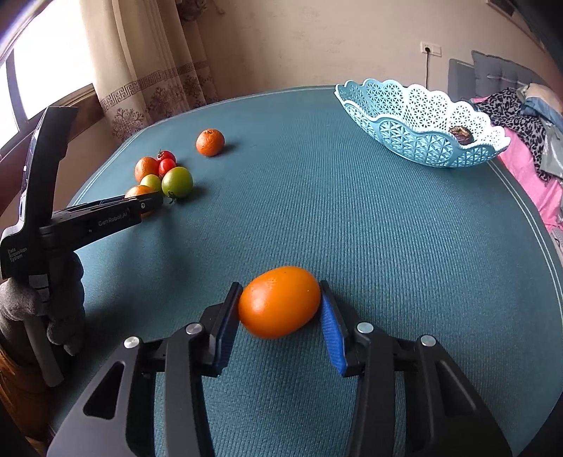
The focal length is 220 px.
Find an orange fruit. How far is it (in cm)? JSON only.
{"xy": [280, 300], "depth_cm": 9.5}
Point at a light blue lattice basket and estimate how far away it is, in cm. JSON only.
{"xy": [411, 119], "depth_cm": 24.2}
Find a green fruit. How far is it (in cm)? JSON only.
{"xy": [176, 181], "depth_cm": 19.9}
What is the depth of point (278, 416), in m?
0.08
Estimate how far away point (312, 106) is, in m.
0.34
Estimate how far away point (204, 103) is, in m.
1.01
